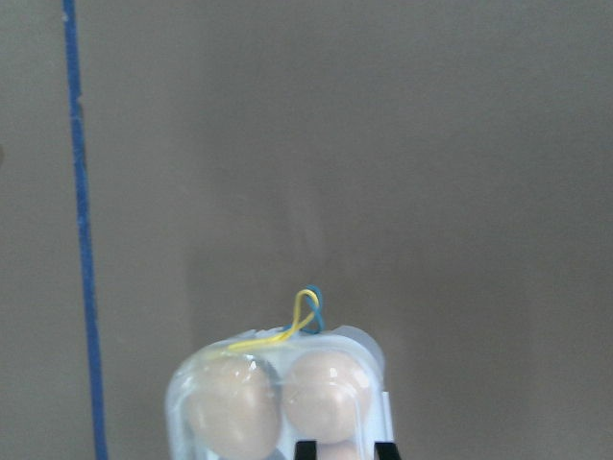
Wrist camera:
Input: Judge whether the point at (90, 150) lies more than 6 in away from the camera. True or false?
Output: true
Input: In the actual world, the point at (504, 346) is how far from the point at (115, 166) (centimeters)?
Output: 26.7
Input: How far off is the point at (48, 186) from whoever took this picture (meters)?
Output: 0.317
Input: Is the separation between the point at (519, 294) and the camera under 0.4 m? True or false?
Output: true
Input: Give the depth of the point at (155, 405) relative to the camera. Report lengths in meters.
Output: 0.296
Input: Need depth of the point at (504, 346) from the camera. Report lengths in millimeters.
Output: 239
